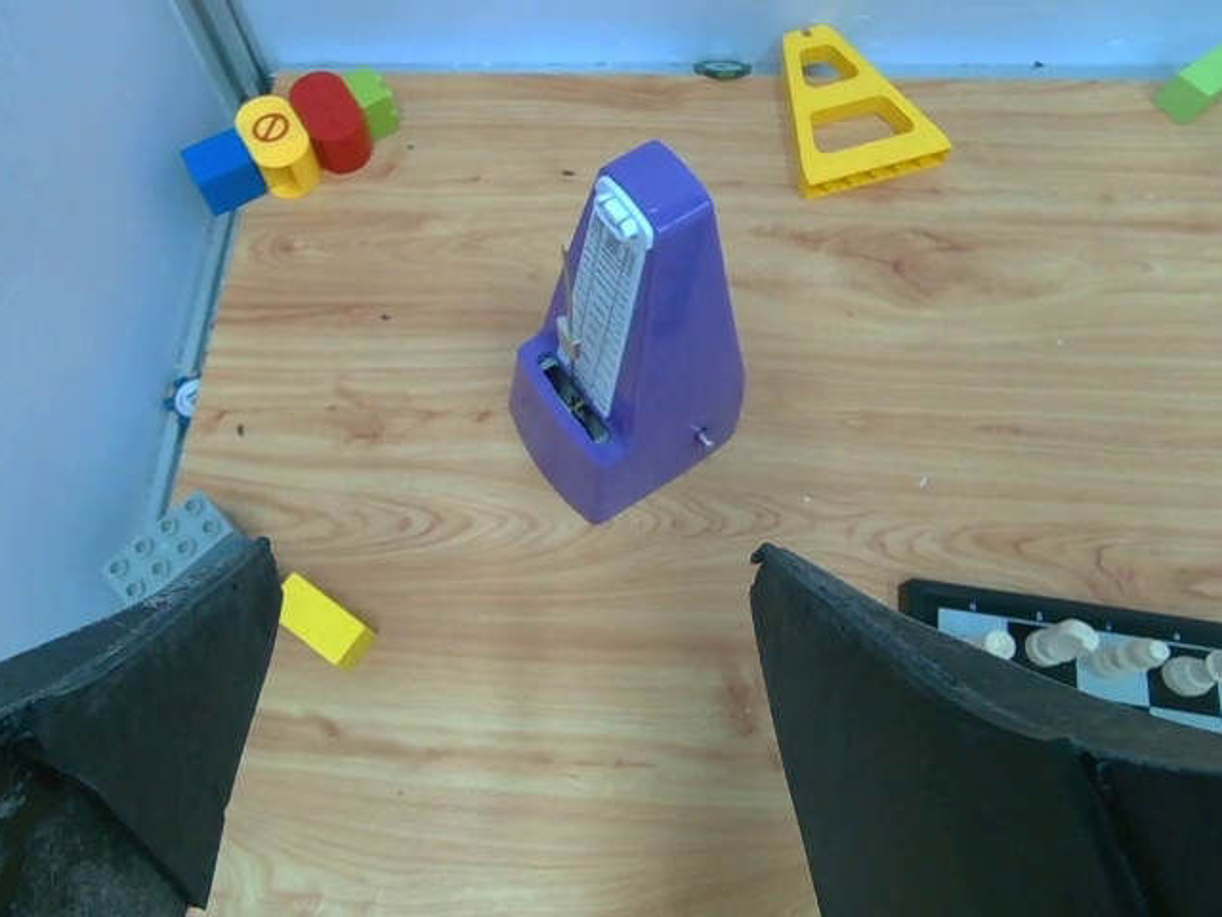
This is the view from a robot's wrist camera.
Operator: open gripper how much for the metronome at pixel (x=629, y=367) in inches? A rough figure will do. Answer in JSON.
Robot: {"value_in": 4}
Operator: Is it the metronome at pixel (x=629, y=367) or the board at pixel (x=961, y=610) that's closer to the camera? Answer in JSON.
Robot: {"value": "metronome"}
